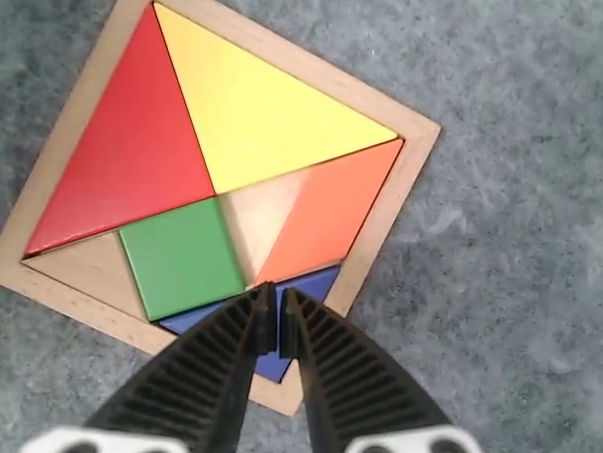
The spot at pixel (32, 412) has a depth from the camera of 17.1 cm.
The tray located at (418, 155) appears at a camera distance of 17.2 cm.
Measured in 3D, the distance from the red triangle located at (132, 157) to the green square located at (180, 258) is 4.1 cm.
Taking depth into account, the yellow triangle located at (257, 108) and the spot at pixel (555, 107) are 12.1 cm apart.
